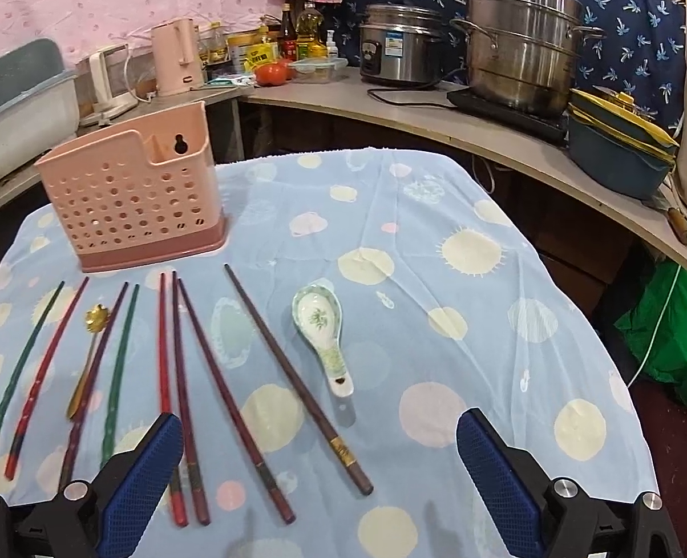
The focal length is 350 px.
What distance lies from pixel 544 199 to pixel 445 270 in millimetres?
448

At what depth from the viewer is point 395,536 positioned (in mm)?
155

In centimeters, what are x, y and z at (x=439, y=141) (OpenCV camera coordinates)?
(17.4, -25.3, 59.6)

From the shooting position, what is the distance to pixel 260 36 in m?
0.961

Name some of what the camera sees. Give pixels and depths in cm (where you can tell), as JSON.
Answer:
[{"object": "gold spoon", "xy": [96, 319], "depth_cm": 26.7}, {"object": "white ceramic spoon", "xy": [323, 335], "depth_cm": 26.2}, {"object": "kettle", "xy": [173, 59], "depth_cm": 81.0}, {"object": "green chopstick", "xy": [15, 373]}, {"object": "pink perforated utensil holder", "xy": [130, 203], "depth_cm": 29.7}]

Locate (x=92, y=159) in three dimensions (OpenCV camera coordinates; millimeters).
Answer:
(-229, -120, 255)

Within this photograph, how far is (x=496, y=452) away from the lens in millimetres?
81

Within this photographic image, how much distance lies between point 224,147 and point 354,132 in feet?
1.360

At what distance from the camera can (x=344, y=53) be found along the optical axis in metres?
1.294

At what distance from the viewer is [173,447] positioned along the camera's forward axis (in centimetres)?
9.1

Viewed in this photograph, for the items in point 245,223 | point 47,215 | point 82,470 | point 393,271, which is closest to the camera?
point 82,470

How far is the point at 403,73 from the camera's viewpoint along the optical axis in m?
0.876

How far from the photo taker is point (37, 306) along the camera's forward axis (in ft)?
0.952

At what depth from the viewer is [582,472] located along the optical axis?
169 millimetres

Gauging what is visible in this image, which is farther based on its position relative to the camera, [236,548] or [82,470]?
[82,470]

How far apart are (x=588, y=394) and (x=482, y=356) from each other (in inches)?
3.74

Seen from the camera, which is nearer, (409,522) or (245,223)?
(409,522)

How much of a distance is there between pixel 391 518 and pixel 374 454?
0.042 meters
